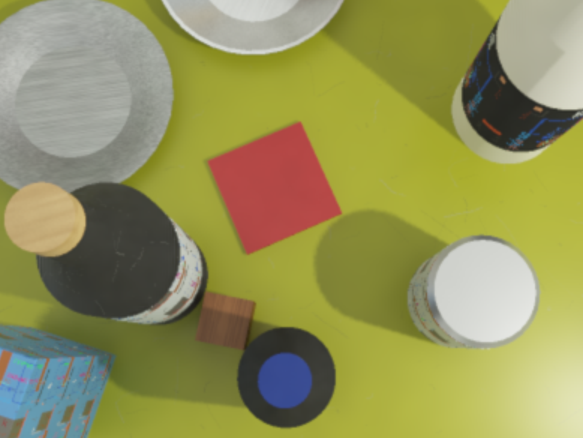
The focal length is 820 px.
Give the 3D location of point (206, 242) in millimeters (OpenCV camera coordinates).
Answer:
(-67, 18, 652)

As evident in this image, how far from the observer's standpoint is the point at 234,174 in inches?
25.78

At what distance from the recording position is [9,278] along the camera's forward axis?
64.9 centimetres

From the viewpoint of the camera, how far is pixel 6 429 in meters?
0.442

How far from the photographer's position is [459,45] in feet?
2.212

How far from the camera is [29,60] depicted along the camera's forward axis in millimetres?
670

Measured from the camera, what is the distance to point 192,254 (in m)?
0.560

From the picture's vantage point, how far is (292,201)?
65.1 cm

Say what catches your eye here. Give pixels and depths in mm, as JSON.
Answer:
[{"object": "tile", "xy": [275, 188], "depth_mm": 653}, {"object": "can", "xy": [474, 294], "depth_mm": 534}, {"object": "plate", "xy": [68, 95], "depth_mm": 667}]

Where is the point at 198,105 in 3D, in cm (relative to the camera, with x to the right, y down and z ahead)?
(-7.6, -9.2, 66.9)

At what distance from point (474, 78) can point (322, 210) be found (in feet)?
0.516

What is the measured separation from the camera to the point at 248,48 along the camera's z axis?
2.143ft
